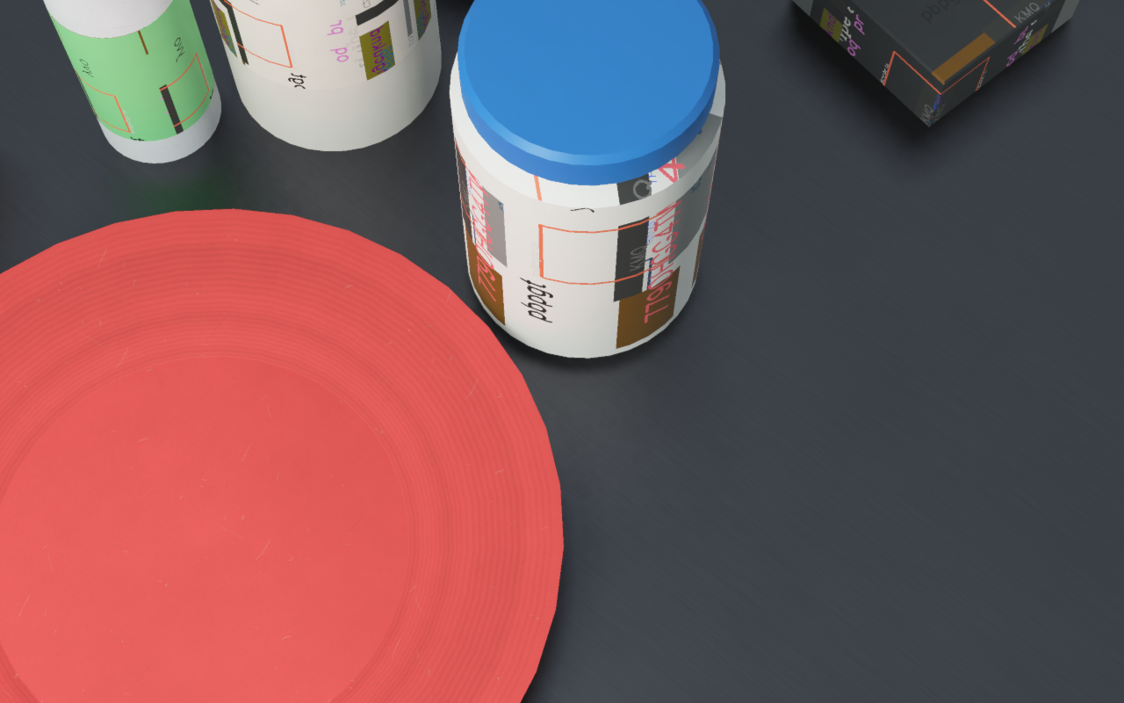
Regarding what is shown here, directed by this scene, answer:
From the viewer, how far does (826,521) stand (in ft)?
1.826

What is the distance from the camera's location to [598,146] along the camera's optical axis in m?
0.466

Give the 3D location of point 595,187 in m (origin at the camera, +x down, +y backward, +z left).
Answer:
(-0.046, -0.479, -0.009)

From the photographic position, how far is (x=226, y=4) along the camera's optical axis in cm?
55.1

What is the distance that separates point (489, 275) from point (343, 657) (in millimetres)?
129

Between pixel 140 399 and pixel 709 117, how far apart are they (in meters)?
0.216

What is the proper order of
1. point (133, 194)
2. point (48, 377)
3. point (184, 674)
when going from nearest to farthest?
1. point (184, 674)
2. point (48, 377)
3. point (133, 194)

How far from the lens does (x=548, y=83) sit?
475mm

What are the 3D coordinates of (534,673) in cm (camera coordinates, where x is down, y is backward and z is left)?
(9.7, -51.9, 0.8)

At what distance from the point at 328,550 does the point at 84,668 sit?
8.3 centimetres

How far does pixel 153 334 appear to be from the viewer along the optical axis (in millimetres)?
576

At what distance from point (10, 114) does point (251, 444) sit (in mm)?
162

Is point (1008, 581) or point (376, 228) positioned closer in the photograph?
point (1008, 581)

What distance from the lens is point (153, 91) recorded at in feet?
1.880

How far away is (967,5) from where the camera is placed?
23.87 inches

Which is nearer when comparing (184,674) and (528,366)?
(184,674)

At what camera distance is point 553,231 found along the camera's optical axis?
19.54 inches
